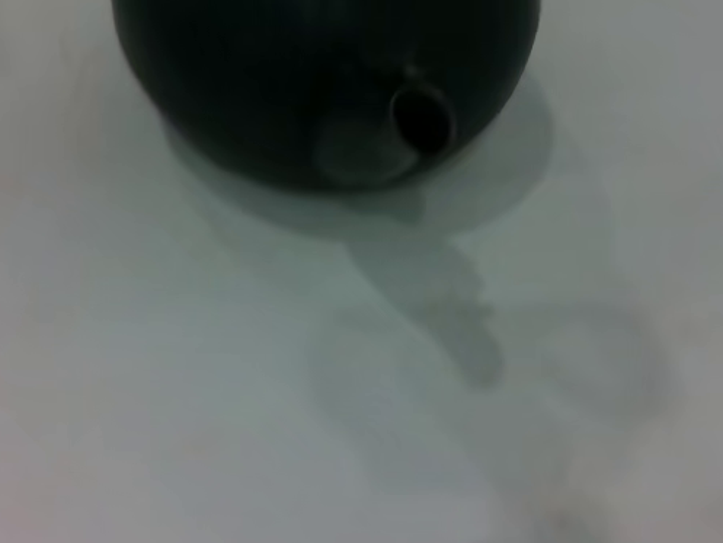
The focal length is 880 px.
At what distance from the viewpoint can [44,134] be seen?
284mm

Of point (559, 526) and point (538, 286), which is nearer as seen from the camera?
point (559, 526)

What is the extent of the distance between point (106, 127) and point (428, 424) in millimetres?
145

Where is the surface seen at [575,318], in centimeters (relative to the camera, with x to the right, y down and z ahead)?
(6.4, 1.4, 26.6)

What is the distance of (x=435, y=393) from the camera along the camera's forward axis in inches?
9.65

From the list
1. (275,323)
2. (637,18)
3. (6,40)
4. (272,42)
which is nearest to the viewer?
(272,42)

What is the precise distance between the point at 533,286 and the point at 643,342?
3.6 centimetres

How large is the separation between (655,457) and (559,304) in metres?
0.052

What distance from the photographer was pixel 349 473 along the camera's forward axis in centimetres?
22.8

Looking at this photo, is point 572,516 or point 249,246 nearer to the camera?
point 572,516

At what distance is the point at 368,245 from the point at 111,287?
7.8 cm

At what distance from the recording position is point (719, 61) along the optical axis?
0.347m

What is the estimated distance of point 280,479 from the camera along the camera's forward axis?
0.738ft

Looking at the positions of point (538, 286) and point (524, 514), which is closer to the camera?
point (524, 514)

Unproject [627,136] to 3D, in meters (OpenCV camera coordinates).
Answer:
(0.095, -0.048, 0.316)

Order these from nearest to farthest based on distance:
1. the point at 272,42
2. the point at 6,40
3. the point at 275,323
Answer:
the point at 272,42, the point at 275,323, the point at 6,40

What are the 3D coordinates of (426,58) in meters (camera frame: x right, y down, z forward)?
(0.017, -0.054, 0.224)

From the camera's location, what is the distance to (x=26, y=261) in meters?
0.255

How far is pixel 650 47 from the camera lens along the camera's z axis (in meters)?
0.348

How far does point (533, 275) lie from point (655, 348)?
4.1 centimetres

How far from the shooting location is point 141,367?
9.41 inches

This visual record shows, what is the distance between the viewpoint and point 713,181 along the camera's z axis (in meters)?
0.307

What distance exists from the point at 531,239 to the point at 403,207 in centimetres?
4.2
